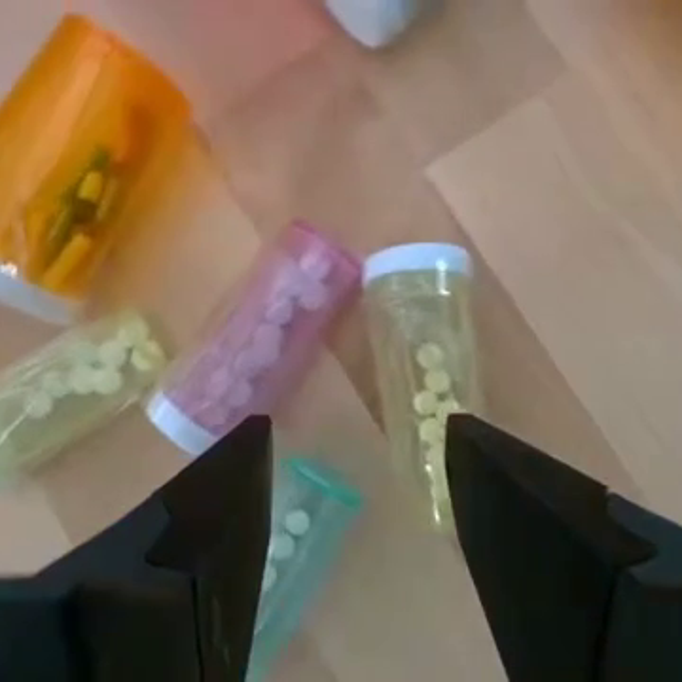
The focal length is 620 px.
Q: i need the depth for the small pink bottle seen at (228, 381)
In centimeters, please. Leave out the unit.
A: 15.6
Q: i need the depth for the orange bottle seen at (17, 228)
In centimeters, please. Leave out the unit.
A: 15.1
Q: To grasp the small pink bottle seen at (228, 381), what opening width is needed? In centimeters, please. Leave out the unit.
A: 2.6
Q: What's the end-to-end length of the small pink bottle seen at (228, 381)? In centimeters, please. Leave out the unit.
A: 6.5
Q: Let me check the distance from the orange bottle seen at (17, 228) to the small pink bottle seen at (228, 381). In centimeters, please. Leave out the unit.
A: 6.4
